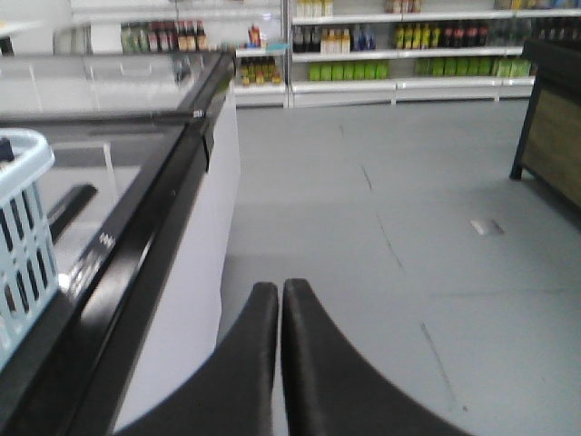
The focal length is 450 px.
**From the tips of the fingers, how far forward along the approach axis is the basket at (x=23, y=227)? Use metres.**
The basket at (x=23, y=227): 0.224 m.

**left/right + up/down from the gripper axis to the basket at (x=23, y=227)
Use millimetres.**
Go 199 mm left and 80 mm down.

